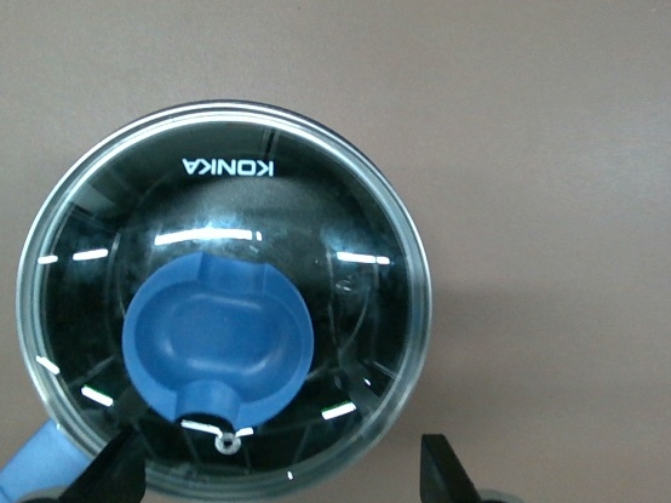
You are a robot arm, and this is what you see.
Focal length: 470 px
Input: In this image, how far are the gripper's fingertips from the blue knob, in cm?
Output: Looks like 4.4 centimetres.
